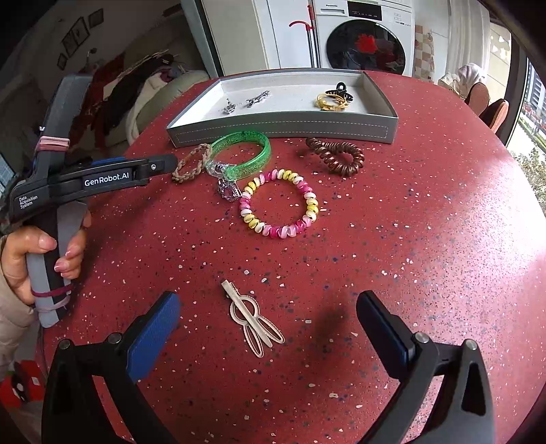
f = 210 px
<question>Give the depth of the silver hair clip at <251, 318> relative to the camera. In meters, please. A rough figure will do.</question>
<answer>0.13</answer>
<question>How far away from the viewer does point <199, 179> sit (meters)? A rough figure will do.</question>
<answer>0.22</answer>
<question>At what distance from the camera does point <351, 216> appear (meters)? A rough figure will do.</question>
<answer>0.16</answer>
